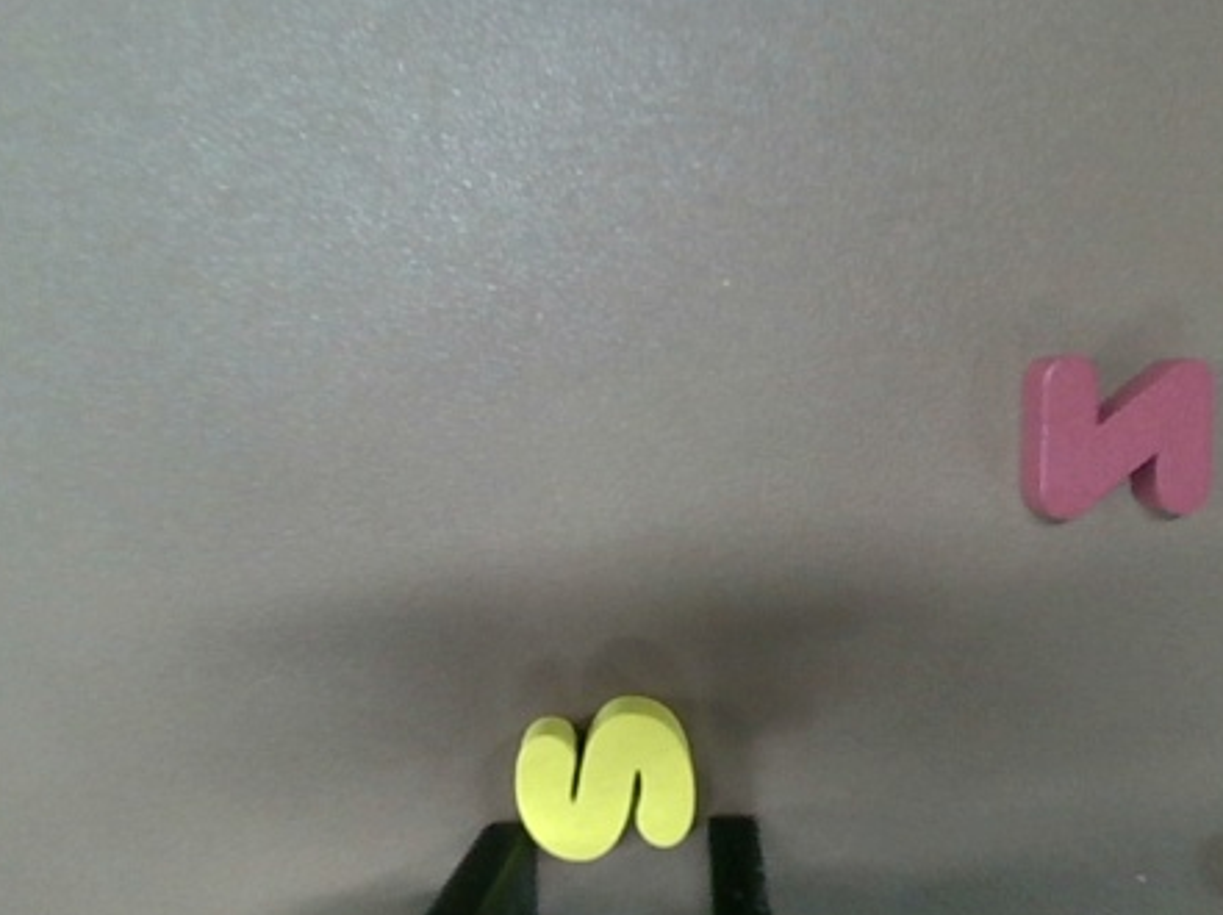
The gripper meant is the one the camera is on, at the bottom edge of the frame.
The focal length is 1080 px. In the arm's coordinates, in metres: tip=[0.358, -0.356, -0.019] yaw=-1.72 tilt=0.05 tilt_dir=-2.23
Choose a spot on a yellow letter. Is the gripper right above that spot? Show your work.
Yellow letter: pixel (572, 797)
Spot straight below the gripper: (615, 881)
Gap right in the picture ≈ -0.005 m
Gap up in the picture ≈ 0.019 m
Picture right, in the arm's axes = (cos(yaw), sin(yaw)) = (cos(-1.72), sin(-1.72)) = (-0.149, -0.989)
Picture up, in the arm's axes = (-sin(yaw), cos(yaw)) = (0.989, -0.149)
Move = gap right × picture right + gap up × picture up = -0.005 × (-0.149, -0.989) + 0.019 × (0.989, -0.149) = (0.020, 0.002) m
Goal = tip + move = (0.358, -0.356) + (0.020, 0.002) = (0.378, -0.354) m
Distance to move = √(0.020² + 0.002²) = 0.02010 m
Lined up (within 0.02 m)? 0.02010 ≥ 0.02, so no
